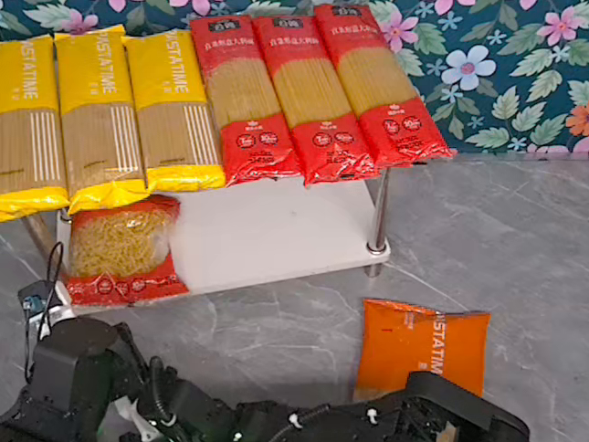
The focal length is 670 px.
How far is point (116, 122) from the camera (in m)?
0.75
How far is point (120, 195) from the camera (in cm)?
70.7
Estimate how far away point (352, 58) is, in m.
0.82
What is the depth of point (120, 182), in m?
0.71
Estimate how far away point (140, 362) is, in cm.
71.1
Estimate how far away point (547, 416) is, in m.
0.92
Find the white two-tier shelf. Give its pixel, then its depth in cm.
(229, 238), 102.4 cm
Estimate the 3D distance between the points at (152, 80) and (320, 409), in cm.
43.9
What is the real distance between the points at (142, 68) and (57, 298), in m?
0.31
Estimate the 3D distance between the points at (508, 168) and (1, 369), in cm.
91.1
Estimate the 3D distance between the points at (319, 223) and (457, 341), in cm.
27.5
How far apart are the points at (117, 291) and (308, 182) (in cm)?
37.5
